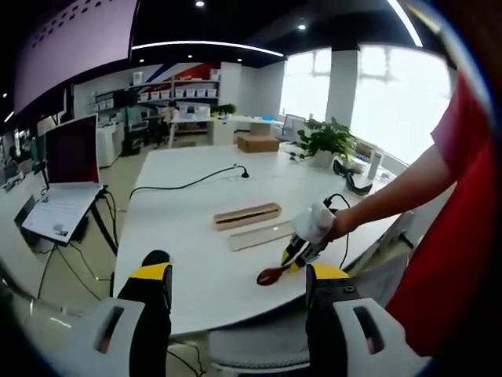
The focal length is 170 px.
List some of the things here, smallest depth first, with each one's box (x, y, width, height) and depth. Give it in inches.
1. green potted plant: [290, 117, 65, 50]; 40.7 in
2. cardboard box: [237, 135, 42, 18]; 45.3 in
3. green potted plant: [211, 104, 25, 12]; 128.5 in
4. white storage bin: [133, 71, 11, 15]; 144.0 in
5. white storage bin: [161, 90, 10, 10]; 167.6 in
6. white storage bin: [175, 89, 9, 9]; 173.3 in
7. white storage bin: [210, 69, 10, 12]; 178.3 in
8. white storage bin: [196, 89, 10, 8]; 183.1 in

